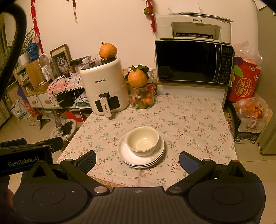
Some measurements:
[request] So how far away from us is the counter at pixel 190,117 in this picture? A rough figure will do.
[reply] 61 cm
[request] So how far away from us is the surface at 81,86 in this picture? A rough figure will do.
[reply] 94 cm
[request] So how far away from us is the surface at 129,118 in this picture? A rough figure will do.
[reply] 66 cm
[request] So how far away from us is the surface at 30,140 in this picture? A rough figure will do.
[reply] 113 cm
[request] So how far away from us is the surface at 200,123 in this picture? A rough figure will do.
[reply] 57 cm
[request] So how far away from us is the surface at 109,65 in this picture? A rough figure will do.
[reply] 56 cm
